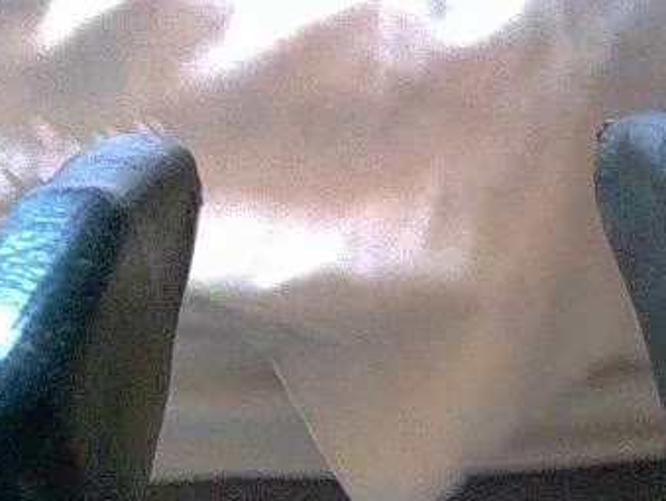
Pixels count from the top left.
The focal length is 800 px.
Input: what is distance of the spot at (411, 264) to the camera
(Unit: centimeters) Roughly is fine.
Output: Approximately 22 cm.
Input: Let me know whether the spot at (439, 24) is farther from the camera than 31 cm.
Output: no
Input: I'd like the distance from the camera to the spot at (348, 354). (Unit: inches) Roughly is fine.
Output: About 10 in.
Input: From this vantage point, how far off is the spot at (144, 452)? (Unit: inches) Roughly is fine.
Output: Approximately 3 in.
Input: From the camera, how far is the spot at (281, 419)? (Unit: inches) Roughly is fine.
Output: Its depth is about 13 in.
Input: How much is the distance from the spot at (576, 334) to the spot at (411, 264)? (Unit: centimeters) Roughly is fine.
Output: They're about 6 cm apart.
